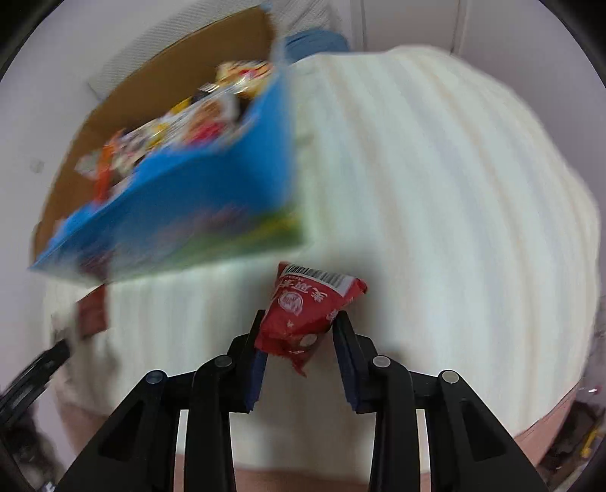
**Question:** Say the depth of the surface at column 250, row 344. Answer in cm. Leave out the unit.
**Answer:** 9.0

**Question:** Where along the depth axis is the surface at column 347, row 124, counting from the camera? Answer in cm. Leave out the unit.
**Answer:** 16.9

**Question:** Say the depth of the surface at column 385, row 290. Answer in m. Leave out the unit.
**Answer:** 0.132

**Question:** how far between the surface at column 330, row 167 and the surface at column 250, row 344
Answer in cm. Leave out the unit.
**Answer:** 13.3

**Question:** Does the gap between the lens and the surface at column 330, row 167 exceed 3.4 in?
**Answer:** yes

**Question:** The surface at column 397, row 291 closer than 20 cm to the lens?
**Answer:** yes

